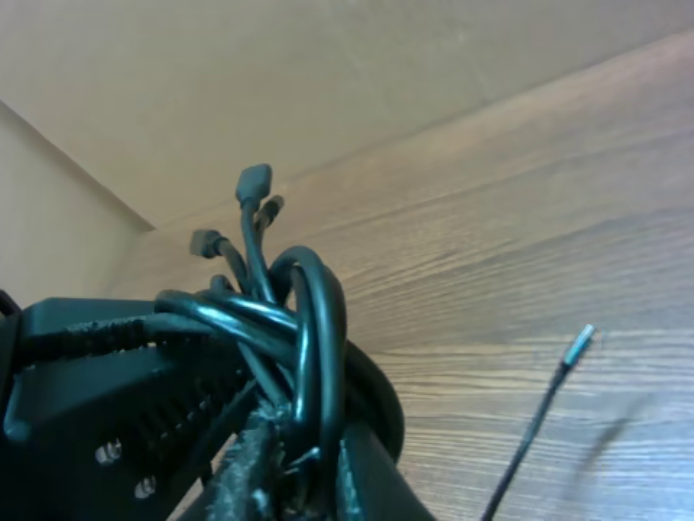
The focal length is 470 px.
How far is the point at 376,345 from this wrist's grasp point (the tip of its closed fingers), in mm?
440

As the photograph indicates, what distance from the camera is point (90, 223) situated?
1.030 meters

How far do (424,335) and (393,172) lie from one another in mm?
288

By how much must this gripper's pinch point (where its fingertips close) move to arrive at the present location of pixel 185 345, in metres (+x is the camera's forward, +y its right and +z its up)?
(0.039, -0.041, 0.010)

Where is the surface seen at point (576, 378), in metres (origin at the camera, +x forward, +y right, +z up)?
(0.394, 0.187, -0.096)

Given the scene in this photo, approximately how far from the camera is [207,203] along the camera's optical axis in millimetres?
992

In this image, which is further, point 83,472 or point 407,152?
point 407,152

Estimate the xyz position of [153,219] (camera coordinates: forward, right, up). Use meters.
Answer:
(1.082, -0.457, 0.098)

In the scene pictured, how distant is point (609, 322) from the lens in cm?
40.6

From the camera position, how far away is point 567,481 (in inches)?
13.95

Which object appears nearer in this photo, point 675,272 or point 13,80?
point 675,272

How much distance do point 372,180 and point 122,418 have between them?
0.632 m

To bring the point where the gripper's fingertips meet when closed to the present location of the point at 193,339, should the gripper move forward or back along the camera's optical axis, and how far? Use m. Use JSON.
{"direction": "forward", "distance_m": 0.040}

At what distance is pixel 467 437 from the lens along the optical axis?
41.3 cm

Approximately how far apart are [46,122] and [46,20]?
24.6cm

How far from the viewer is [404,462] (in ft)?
1.413

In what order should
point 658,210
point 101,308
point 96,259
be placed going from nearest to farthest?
point 101,308
point 658,210
point 96,259

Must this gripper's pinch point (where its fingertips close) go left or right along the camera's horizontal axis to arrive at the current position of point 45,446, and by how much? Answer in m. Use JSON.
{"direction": "left", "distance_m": 0.066}

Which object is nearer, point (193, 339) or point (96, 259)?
point (193, 339)

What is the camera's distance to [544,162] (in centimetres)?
54.9

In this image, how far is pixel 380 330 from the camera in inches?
21.13

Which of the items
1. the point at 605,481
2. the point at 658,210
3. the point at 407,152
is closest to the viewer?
the point at 605,481

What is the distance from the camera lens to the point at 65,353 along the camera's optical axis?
0.129 metres

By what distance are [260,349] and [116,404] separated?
0.142ft

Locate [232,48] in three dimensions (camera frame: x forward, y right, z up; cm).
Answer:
(68.9, -17.3, 31.7)

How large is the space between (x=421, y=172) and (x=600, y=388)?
1.230ft

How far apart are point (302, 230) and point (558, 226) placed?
1.270ft
